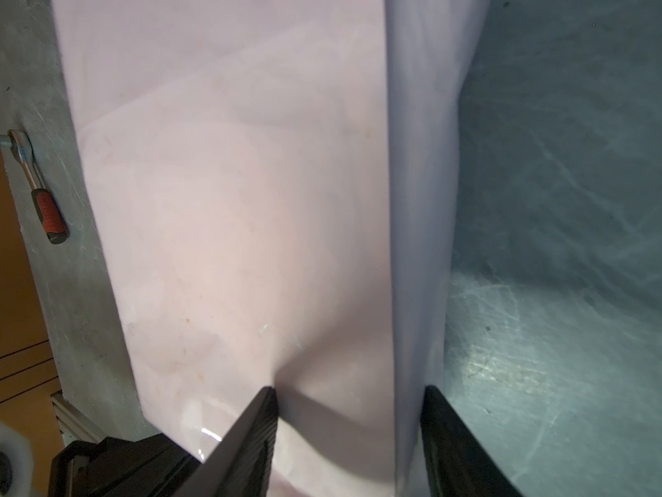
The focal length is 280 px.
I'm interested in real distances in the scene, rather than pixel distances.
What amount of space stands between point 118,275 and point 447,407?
0.139m

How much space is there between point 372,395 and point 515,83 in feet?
0.393

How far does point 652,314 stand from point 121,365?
48.2 centimetres

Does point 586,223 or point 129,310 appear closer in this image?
point 586,223

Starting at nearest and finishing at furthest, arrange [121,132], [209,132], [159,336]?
[209,132], [121,132], [159,336]

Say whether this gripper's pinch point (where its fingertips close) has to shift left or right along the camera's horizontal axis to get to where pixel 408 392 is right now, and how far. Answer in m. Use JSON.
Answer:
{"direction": "right", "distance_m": 0.017}

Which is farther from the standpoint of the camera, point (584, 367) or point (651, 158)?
point (584, 367)

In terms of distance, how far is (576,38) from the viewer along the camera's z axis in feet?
0.304

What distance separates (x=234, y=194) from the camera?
81 millimetres

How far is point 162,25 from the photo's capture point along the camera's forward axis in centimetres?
7.9

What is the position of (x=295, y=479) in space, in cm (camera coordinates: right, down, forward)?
(-1.2, 7.6, 10.1)

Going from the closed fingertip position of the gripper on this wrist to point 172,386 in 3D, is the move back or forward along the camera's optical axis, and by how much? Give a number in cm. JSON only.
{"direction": "forward", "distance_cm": 3.2}

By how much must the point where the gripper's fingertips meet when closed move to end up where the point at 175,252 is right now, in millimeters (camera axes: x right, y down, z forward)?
(-59, -47, 7)

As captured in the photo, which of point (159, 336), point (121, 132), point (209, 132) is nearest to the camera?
point (209, 132)

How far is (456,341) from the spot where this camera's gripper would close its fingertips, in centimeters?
7.2

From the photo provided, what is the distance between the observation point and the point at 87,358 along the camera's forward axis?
42.8 cm

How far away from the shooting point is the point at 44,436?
58.1 cm

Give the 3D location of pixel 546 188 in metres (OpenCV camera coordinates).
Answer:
(0.087, -0.023, 0.106)

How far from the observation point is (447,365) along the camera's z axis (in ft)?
0.468

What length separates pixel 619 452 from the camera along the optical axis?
11.1cm

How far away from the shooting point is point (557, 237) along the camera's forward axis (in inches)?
4.22

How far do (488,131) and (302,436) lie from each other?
5.13 inches

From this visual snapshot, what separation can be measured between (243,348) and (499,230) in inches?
4.43

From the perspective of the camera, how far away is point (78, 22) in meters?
0.100

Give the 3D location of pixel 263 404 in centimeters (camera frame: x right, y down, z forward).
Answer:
(-2.0, 4.3, 8.6)
